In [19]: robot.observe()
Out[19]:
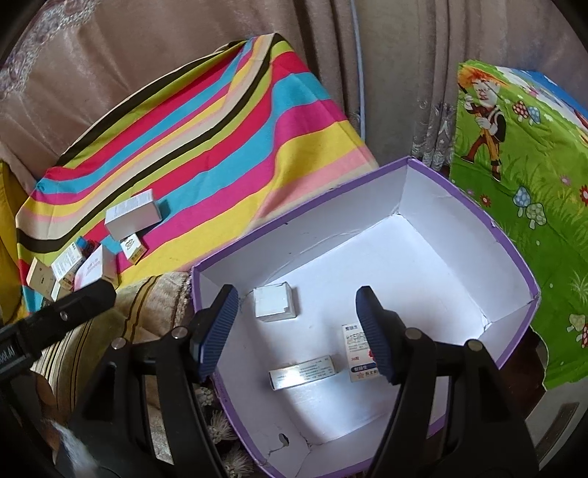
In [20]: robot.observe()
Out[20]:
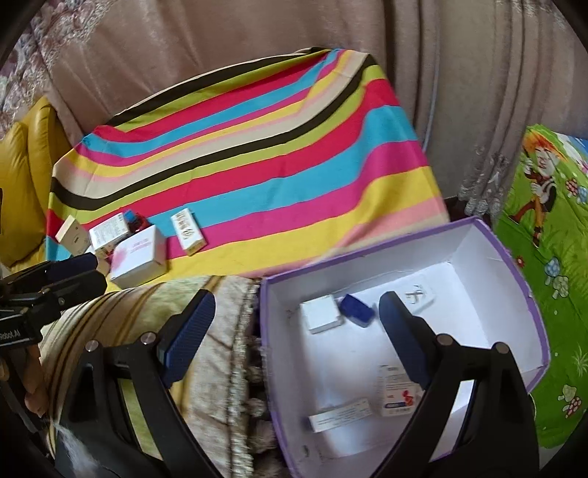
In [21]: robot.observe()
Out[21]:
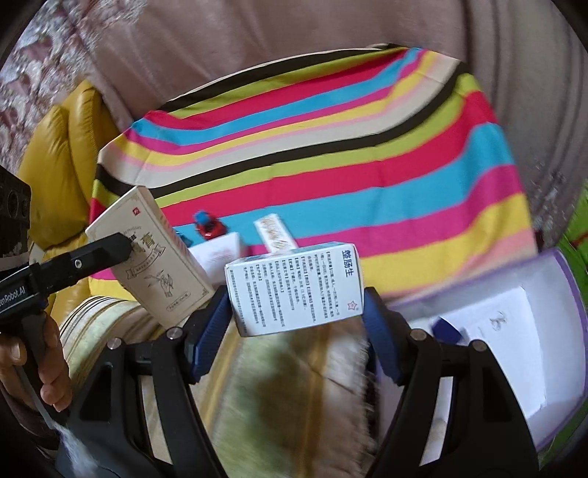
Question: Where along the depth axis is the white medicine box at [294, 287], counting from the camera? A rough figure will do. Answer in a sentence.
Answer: The camera is 101 millimeters from the white medicine box at [294, 287].

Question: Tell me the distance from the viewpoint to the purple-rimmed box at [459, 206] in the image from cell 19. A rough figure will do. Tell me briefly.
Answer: Roughly 215 millimeters from the viewpoint.

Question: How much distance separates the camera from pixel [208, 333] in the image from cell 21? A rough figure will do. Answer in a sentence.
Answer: I'd say 76 millimeters.

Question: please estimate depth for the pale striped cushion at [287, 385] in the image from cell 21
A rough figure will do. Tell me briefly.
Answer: Roughly 122 millimeters from the viewpoint.

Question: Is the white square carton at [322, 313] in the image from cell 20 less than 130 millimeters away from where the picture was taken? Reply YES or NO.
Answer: NO

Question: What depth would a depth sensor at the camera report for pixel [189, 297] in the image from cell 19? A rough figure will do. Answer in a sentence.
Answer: That's 202 millimeters.

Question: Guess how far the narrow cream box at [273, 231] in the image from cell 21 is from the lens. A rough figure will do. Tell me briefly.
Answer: Depth: 273 millimeters.

